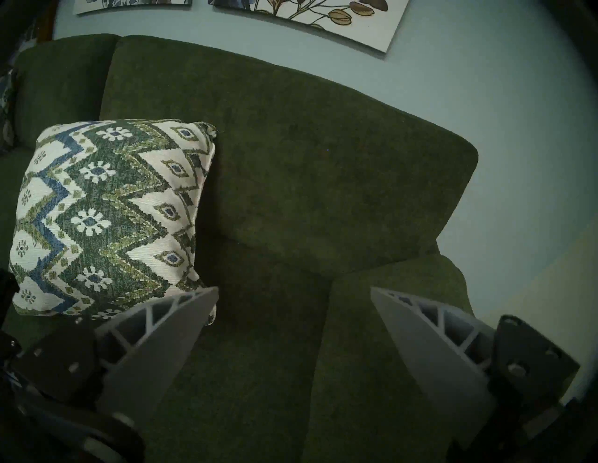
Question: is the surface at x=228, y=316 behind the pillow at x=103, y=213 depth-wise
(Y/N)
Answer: Y.

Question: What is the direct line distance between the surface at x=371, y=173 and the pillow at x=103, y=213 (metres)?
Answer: 0.490 m.

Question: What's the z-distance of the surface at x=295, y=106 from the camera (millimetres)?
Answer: 467 mm.

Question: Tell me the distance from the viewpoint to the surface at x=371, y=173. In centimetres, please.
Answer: 47.7 cm.

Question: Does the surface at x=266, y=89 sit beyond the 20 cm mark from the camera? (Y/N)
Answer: Y.

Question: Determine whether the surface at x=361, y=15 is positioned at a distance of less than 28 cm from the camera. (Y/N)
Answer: N.

